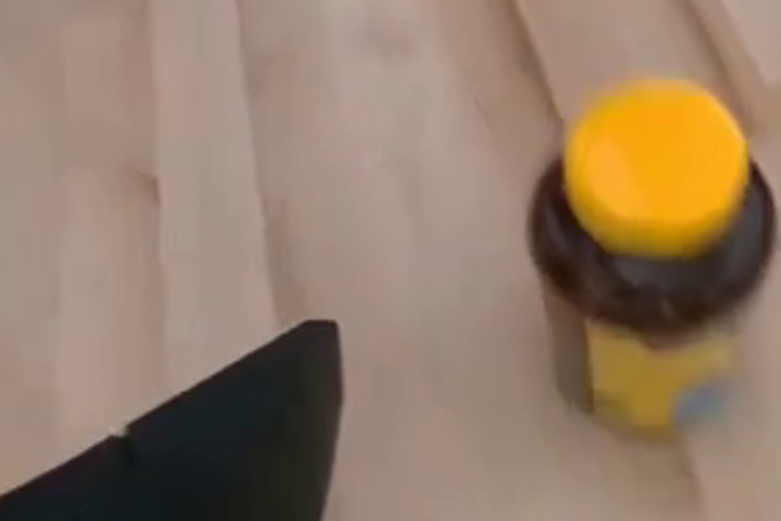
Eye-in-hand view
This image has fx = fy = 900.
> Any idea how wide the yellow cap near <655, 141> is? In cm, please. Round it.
5cm.
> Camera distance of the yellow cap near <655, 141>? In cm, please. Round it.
24cm.
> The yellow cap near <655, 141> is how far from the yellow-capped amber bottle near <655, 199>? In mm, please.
17mm.
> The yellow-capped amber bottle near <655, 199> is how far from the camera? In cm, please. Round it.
23cm.
